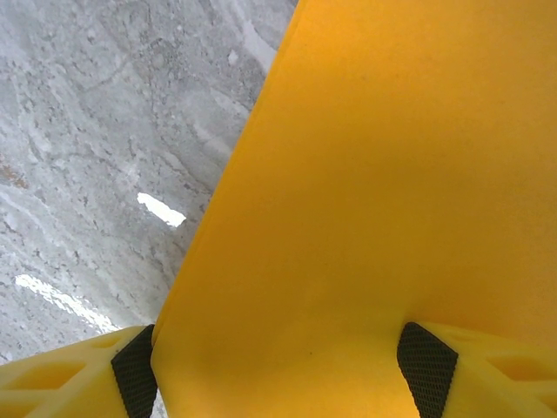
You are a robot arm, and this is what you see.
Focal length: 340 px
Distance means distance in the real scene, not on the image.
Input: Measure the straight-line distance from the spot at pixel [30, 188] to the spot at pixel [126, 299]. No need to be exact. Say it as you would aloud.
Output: Four centimetres.
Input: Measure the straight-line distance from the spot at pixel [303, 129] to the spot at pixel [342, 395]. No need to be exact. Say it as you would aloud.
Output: Eight centimetres.
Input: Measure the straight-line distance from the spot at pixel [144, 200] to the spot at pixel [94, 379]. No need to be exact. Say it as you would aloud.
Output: Five centimetres.
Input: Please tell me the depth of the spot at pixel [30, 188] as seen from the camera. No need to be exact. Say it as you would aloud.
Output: Ten centimetres.
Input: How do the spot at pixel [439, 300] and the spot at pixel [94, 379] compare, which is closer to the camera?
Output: The spot at pixel [94, 379].
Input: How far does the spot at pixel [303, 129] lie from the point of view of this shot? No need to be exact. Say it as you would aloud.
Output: Eight centimetres.
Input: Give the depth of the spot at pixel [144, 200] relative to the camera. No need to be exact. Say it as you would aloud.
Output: Nine centimetres.
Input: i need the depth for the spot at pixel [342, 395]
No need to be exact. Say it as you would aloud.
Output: Ten centimetres.
